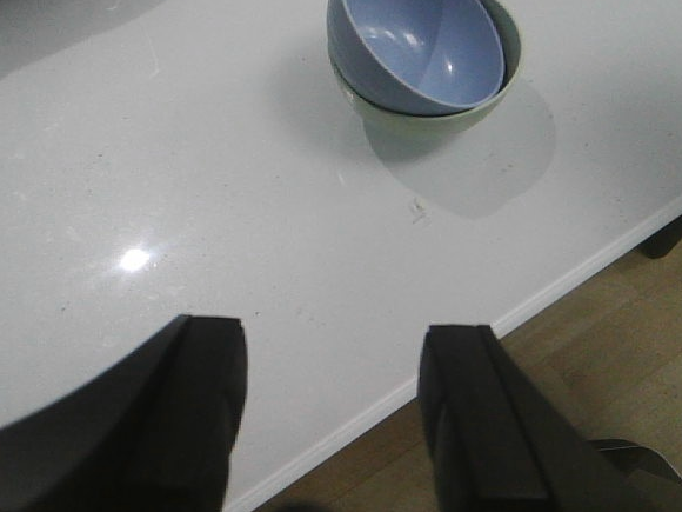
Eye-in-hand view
depth to point x=66, y=399: 8.3 centimeters
depth to point x=71, y=306: 38.2 centimeters
depth to point x=219, y=192: 41.4 centimeters
depth to point x=127, y=100: 45.2 centimeters
depth to point x=643, y=498: 7.2 centimeters
depth to point x=93, y=47: 47.7 centimeters
point x=93, y=441 range from camera: 7.4 centimeters
range point x=219, y=192 to point x=66, y=399: 34.1 centimeters
